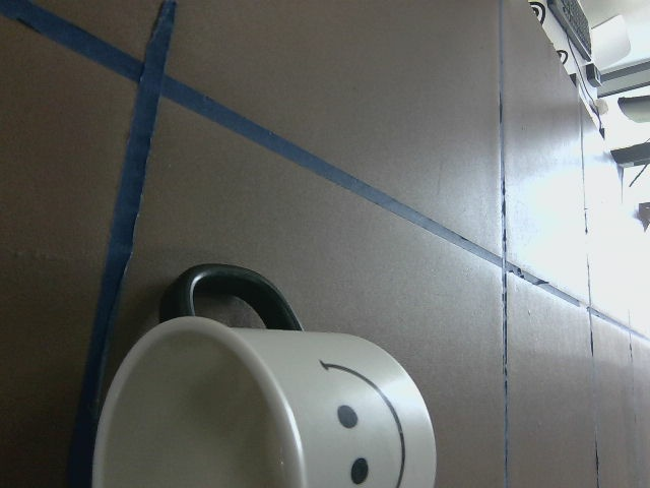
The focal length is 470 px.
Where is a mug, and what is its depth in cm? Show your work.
Location: (213, 404)
Endpoints: (115, 376), (408, 376)
Size in pixels = 408 - 115 = 293 px
Actual size ≈ 10.6 cm
Distance = focal length * actual size / size in pixels = 470 * 10.6 / 293 = 17.0 cm
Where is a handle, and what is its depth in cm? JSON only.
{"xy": [238, 282], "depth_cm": 21.3}
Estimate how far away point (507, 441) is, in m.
0.455
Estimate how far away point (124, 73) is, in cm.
18.9
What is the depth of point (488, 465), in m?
0.417
